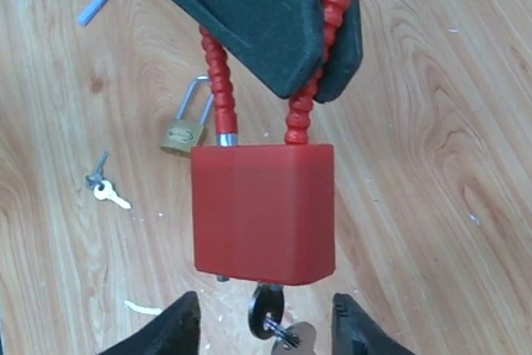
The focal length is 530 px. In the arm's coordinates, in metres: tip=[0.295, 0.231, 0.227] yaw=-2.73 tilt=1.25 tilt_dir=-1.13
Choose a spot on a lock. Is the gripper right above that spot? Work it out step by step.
Lock: at (262, 185)
Where the gripper would land: (268, 306)
Error right in the picture ≈ 0.005 m
Error up in the picture ≈ 0.016 m
Picture right, in the arm's axes = (cos(yaw), sin(yaw)) = (cos(-2.73), sin(-2.73)) = (-0.916, -0.400)
Picture up, in the arm's axes = (-sin(yaw), cos(yaw)) = (0.400, -0.916)
Move = error right × picture right + error up × picture up = 0.005 × (-0.916, -0.400) + 0.016 × (0.400, -0.916) = (0.002, -0.017) m
Goal = tip + move = (0.295, 0.231) + (0.002, -0.017) = (0.297, 0.214) m
Length of the move = √(0.002² + (-0.017)²) = 0.017 m
Lined up (within 0.02 m)? 0.017 < 0.02, so yes
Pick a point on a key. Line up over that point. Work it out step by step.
Key: at (104, 190)
Where the gripper would land: (268, 306)
Error right in the picture ≈ -0.164 m
Error up in the picture ≈ 0.154 m
Picture right, in the arm's axes = (cos(yaw), sin(yaw)) = (cos(-2.73), sin(-2.73)) = (-0.916, -0.400)
Picture up, in the arm's axes = (-sin(yaw), cos(yaw)) = (0.400, -0.916)
Move = error right × picture right + error up × picture up = -0.164 × (-0.916, -0.400) + 0.154 × (0.400, -0.916) = (0.212, -0.075) m
Goal = tip + move = (0.295, 0.231) + (0.212, -0.075) = (0.507, 0.156) m
Length of the move = √(0.212² + (-0.075)²) = 0.225 m
Lined up before moving (within 0.02 m)? 0.225 ≥ 0.02, so no
